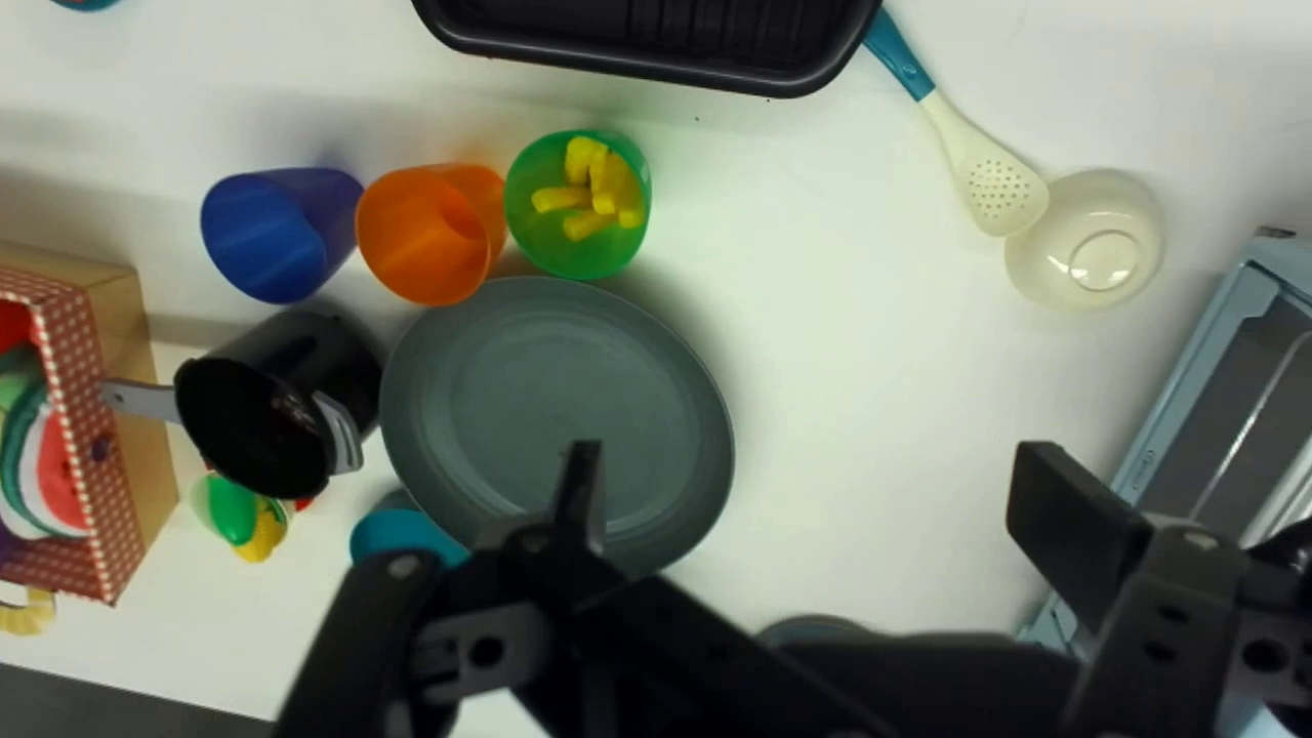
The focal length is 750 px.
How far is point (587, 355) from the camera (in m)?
0.520
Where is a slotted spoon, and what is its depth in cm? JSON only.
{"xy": [999, 191], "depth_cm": 41.1}
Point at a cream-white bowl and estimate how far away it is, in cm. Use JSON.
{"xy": [1085, 241], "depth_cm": 42.0}
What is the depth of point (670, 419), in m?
0.533
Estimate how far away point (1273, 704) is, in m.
0.115
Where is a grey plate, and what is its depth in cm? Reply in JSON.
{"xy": [560, 409], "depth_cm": 54.8}
